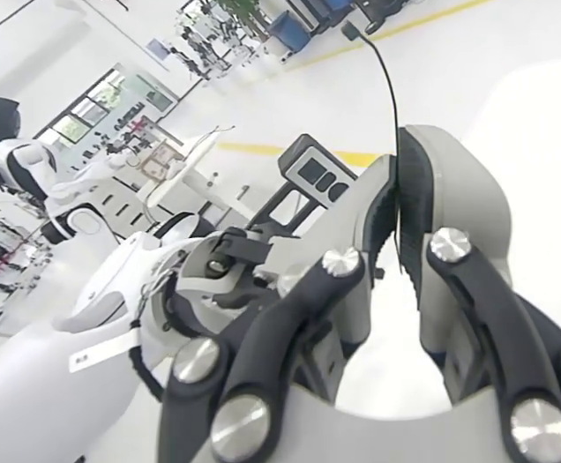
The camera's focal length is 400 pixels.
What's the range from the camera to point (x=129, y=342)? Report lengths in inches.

Depth: 11.8in.

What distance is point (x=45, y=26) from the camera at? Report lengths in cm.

It's roughly 626.9cm from the lens.

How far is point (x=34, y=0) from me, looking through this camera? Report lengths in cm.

Point (x=34, y=0) sits about 622.0cm away.

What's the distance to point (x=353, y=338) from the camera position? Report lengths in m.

That's 0.090m.

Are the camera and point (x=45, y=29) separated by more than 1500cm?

Nope.

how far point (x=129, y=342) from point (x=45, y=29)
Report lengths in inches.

Straight line: 290.3in.

